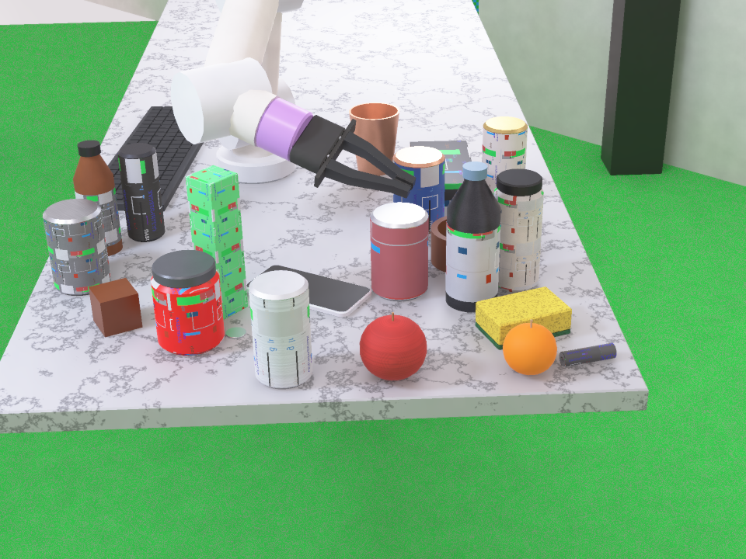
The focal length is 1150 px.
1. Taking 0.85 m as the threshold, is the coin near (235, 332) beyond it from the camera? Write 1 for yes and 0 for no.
1
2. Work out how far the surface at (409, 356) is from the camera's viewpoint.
1.28 m
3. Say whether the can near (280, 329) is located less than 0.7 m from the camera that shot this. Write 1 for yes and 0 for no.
0
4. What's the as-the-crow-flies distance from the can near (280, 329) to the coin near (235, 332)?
0.17 m
